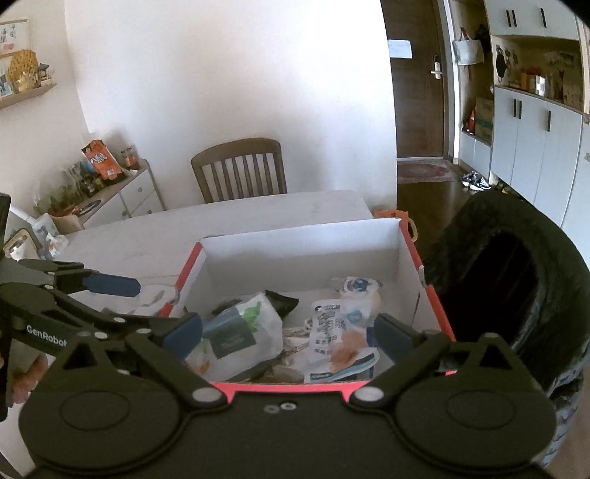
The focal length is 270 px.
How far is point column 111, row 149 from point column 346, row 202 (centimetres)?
~138.6cm

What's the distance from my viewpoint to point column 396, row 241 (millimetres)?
~343mm

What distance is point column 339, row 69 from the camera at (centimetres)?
~100.2cm

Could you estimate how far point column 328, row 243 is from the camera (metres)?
~0.355m

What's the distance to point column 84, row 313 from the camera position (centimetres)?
~11.3cm

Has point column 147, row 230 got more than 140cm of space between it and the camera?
nope

